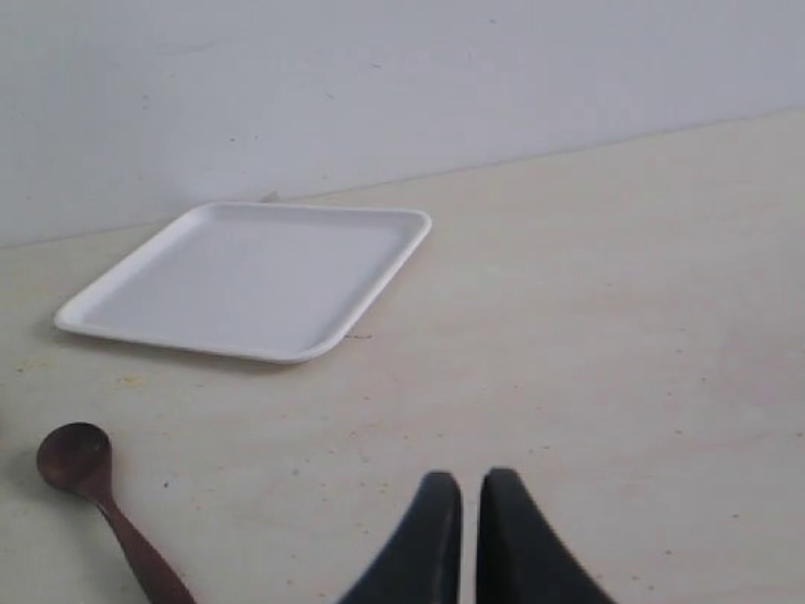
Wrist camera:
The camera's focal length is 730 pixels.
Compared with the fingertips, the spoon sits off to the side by 22.8 centimetres left.
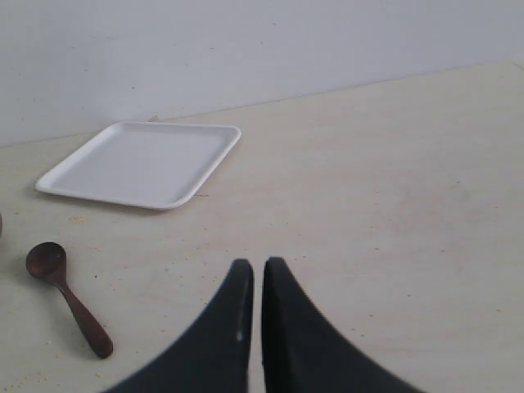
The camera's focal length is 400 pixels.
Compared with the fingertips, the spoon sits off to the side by 22.5 centimetres left.
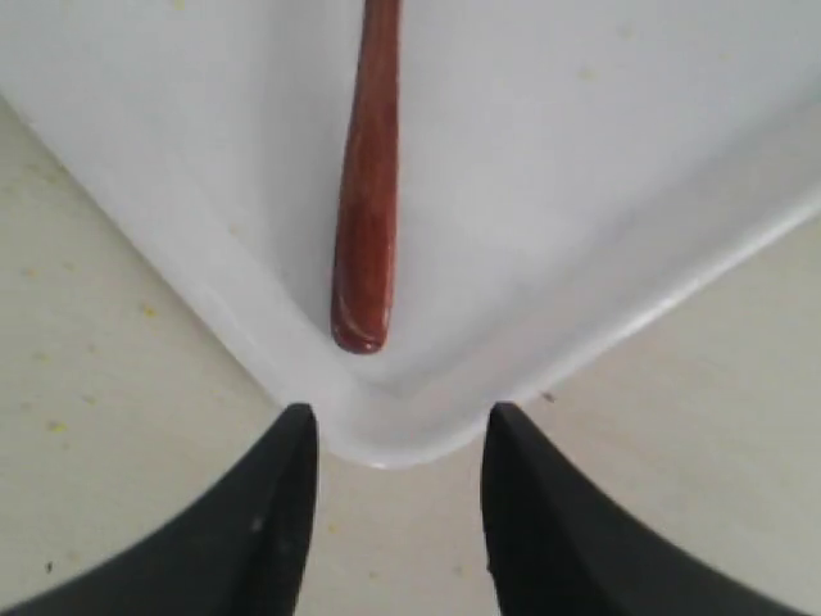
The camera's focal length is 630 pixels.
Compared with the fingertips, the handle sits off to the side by 0.9 centimetres left.
